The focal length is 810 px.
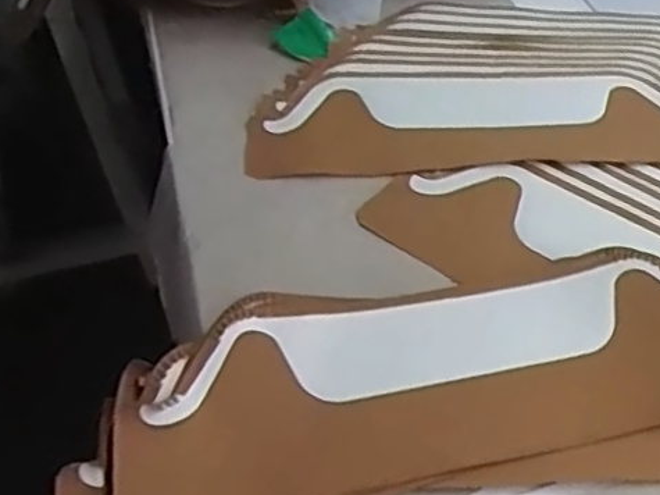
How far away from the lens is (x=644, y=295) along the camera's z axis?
0.52 metres

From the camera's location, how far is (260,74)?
0.75m

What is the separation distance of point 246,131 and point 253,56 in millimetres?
110

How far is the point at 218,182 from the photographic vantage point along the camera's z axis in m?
0.65

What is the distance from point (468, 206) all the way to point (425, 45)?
0.23m

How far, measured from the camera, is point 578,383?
19.68 inches

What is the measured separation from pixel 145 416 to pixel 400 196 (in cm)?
25.8

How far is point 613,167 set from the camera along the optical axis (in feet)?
2.07

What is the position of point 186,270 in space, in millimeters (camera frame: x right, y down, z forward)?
(-97, 15, 598)

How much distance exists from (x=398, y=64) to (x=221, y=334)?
1.164ft

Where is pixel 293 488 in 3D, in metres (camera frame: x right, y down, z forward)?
(-0.017, 0.133, 0.472)

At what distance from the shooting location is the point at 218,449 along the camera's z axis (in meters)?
0.48

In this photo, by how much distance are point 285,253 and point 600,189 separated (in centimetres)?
25.1

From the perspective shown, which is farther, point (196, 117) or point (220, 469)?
point (196, 117)

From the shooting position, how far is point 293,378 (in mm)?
506

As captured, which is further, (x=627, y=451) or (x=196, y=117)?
(x=196, y=117)

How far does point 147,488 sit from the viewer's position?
460 millimetres

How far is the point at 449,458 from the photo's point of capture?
1.584 ft

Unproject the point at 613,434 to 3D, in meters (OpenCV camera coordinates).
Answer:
(0.173, 0.115, 0.479)

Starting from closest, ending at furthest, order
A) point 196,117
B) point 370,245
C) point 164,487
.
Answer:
point 164,487 < point 370,245 < point 196,117

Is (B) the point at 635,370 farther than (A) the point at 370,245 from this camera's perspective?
No

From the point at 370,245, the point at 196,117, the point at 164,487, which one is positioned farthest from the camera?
the point at 196,117

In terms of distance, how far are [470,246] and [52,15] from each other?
0.83 metres
